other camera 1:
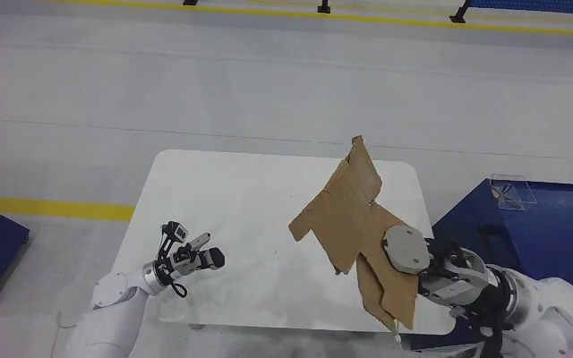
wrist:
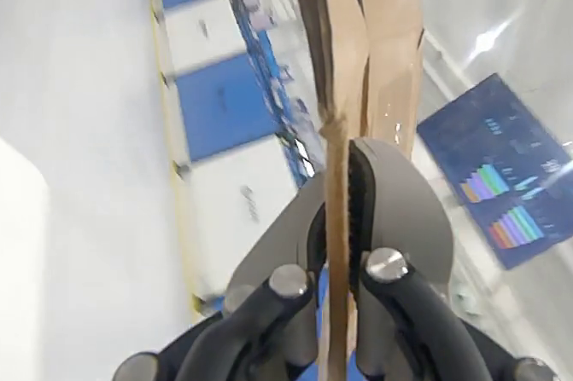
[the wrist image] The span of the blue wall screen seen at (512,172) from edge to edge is 114 cm.
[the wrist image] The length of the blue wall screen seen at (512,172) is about 185 cm.
